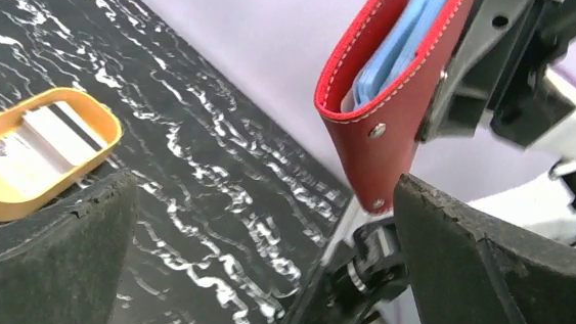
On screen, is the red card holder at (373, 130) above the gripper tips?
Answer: yes
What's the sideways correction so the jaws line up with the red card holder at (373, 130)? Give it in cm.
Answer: right: 3.7 centimetres
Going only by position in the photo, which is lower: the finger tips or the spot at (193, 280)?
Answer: the spot at (193, 280)
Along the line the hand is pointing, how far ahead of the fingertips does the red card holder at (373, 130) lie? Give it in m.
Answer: 0.013 metres
